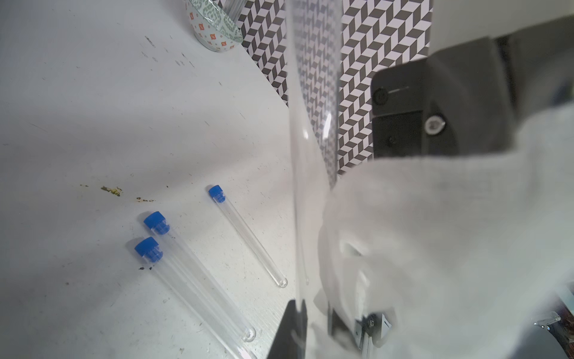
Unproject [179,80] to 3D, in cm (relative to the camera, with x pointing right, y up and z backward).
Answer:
(-20.4, 17.3, -33.5)

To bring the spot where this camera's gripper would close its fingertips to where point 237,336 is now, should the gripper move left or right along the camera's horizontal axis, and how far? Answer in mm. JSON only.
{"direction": "left", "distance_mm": 68}

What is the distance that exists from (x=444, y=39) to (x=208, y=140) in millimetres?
309

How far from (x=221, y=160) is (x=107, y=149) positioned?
0.131 meters

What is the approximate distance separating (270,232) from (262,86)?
1.358ft

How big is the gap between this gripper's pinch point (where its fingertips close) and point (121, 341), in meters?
0.163

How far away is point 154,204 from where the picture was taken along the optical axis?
21.8 centimetres

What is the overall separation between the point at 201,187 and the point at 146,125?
99mm

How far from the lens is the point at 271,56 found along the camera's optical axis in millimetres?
629

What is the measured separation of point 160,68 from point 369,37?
19.82 inches

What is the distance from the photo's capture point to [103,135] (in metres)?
0.215

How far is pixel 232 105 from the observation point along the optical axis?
0.411 meters

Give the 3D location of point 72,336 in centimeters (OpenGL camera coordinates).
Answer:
(-16.1, -9.5, -14.0)

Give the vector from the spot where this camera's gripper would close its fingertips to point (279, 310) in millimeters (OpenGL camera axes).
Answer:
(-28, -96, -166)

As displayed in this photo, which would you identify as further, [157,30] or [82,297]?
[157,30]

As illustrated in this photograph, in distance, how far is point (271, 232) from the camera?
0.318m

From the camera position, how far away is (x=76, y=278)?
0.154m

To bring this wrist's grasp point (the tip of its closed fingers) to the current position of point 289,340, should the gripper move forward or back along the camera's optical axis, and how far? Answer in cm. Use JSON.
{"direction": "back", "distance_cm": 2.9}

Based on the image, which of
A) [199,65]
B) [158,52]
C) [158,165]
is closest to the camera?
[158,165]

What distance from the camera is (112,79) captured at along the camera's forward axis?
0.253 meters

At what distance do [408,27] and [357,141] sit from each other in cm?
29.1

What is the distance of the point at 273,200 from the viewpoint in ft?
1.175

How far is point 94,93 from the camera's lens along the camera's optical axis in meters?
0.229

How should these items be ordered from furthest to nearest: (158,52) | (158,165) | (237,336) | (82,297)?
(158,52), (158,165), (237,336), (82,297)

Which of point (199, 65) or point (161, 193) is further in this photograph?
point (199, 65)

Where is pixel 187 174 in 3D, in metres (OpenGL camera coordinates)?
(-0.149, 0.019, -0.262)

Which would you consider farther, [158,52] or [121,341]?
[158,52]
